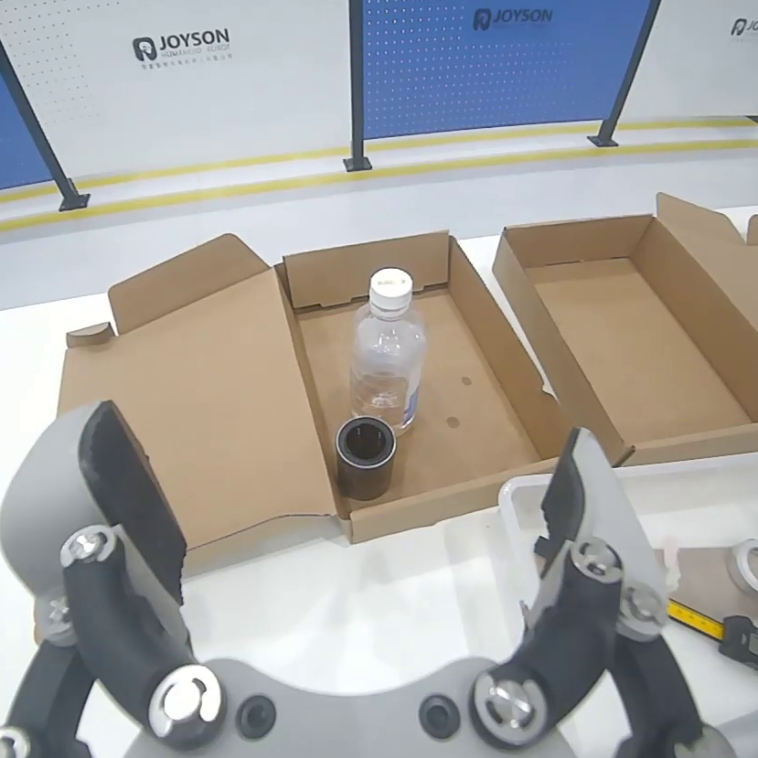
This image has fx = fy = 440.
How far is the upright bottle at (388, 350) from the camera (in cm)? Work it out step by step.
Real span ≈ 5.9 cm
Edges: (352, 347), (425, 354)
Span in the image = √((425 − 352)² + (354 − 347)²) = 73 px
Depth = focal length × real span / span in the image = 440 × 5.9 / 73 = 35.6 cm
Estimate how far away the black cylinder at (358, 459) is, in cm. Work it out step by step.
Real span ≈ 4.7 cm
Edges: (336, 459), (394, 459)
Span in the image = 394 − 336 = 58 px
Depth = focal length × real span / span in the image = 440 × 4.7 / 58 = 35.7 cm
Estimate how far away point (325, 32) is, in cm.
186.8
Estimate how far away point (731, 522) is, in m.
0.39
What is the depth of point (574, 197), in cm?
214.6
